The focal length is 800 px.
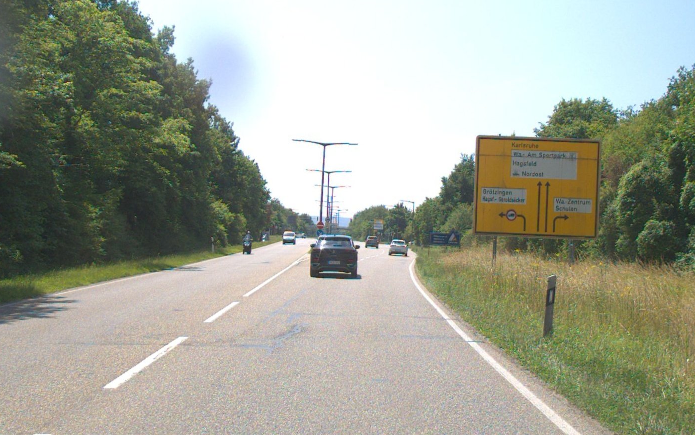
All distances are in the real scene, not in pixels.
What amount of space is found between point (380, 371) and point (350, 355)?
1.32 m

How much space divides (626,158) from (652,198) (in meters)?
9.68

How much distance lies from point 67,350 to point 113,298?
8.64m

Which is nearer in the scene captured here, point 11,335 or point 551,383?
point 551,383

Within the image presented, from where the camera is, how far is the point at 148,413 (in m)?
6.98

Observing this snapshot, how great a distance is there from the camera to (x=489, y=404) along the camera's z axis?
24.4ft

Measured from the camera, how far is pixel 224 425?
21.3ft

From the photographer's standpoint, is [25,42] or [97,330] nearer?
[97,330]

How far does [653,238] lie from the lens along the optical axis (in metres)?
41.3

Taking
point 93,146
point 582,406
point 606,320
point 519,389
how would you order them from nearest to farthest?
point 582,406 < point 519,389 < point 606,320 < point 93,146

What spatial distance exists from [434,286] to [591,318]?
10504 mm

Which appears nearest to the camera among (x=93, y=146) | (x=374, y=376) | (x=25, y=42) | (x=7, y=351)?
(x=374, y=376)

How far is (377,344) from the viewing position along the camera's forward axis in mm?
11483

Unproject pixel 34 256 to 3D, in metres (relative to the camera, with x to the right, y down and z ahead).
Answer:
(-11.09, 1.30, 28.69)

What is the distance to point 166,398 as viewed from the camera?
7469 millimetres

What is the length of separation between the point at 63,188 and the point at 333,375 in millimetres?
26038

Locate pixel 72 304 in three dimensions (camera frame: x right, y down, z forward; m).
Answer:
(-5.84, 1.76, 17.22)

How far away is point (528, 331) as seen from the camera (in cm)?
1176

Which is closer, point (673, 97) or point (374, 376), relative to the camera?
point (374, 376)

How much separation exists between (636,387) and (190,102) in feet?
192

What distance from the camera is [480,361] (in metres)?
10.0

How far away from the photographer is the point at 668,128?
46032 millimetres

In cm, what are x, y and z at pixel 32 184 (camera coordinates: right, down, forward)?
(-1131, -113, 2918)
